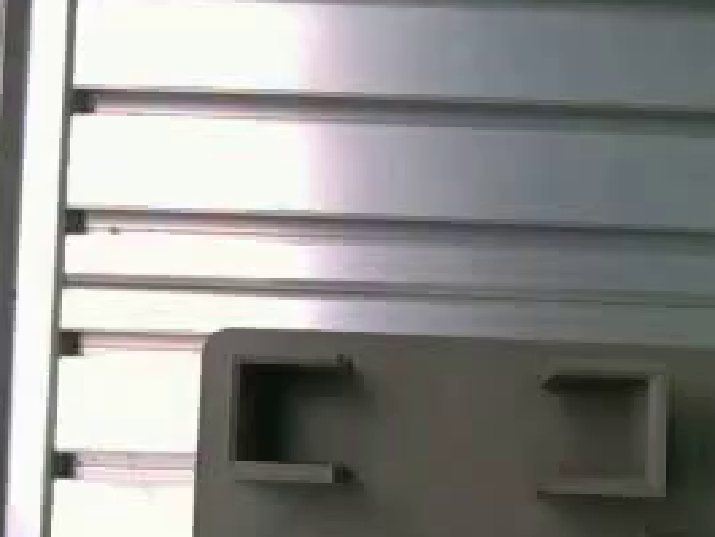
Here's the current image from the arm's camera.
- Give me the range from the camera to the spot at x=675, y=241. [mm] Leave out the unit.
= 349
- Distance of the spot at x=20, y=187 from the lens, in mm? Leave out the unit.
= 368
- what is distance of the spot at x=354, y=460 to the camera
[mm] Leave out the unit.
= 336
- how far the spot at x=71, y=238 from the spot at x=20, y=187
[mm] Leave out the unit.
= 25
- Find the distance between the spot at x=311, y=222 and the camera. [mm] Leave out the unit.
= 359
- At what distance from the camera does the spot at x=176, y=514 appear, in mm? Leave out the unit.
= 344
- The spot at x=71, y=238 — depth, in mm? Leave out the unit.
= 363
